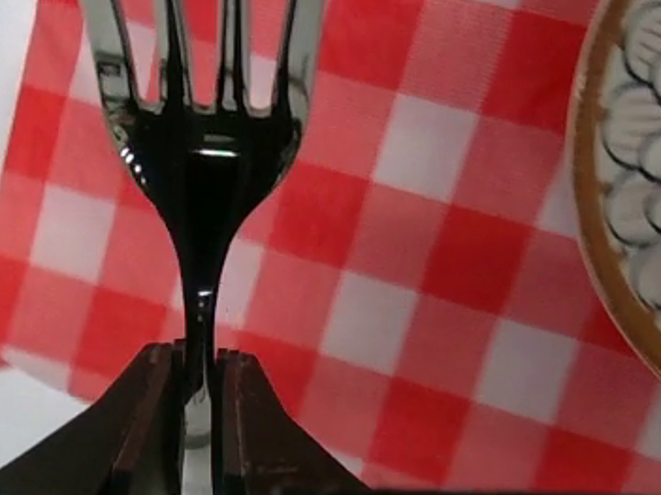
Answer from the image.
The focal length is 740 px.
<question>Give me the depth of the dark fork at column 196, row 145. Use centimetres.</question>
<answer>12.7 centimetres.</answer>
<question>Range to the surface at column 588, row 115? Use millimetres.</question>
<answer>228 millimetres.</answer>
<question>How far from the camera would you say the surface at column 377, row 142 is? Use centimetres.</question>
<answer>25.9 centimetres.</answer>
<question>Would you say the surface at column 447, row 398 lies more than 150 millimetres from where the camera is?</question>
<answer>Yes.</answer>
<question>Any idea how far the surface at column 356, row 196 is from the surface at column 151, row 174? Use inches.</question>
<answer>5.7 inches.</answer>
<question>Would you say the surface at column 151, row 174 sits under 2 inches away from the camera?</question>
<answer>No.</answer>
